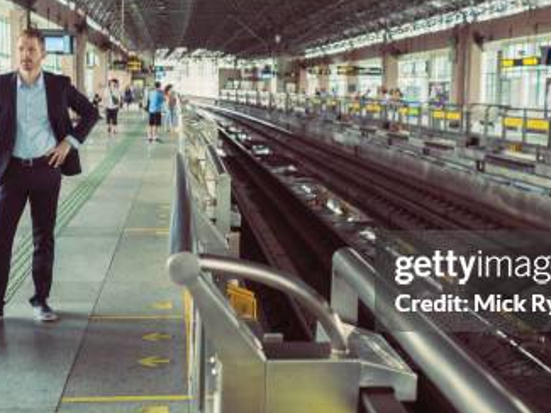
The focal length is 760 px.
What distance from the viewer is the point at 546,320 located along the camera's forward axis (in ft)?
16.2

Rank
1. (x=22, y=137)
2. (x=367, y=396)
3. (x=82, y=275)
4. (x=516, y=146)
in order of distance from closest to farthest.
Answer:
(x=367, y=396)
(x=22, y=137)
(x=82, y=275)
(x=516, y=146)

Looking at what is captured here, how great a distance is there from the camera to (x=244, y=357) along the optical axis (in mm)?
1440

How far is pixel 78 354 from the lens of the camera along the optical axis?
436cm

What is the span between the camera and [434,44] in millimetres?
40399

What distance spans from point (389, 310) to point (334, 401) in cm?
28

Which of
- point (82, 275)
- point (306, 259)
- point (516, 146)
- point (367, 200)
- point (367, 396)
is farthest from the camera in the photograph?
point (516, 146)

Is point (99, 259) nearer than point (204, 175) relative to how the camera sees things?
No

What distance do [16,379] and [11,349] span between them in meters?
0.52

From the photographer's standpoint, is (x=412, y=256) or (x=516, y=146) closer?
(x=412, y=256)

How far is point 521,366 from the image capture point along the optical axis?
4345mm

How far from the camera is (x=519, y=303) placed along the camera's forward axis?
2.45 m

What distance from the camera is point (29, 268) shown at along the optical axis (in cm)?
639

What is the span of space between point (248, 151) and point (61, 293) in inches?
635

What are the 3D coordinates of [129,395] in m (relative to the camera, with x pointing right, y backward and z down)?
(-0.71, -3.77, 0.92)

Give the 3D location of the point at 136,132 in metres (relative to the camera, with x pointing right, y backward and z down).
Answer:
(-4.92, -26.92, -2.62)

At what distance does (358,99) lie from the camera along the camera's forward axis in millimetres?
31558

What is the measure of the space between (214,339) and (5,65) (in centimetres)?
2896

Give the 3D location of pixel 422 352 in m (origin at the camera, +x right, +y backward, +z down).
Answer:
(0.28, -1.44, 0.27)

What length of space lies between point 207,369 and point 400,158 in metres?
17.1

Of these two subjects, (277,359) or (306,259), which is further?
(306,259)

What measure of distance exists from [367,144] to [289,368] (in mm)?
21050

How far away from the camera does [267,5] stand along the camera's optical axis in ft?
159
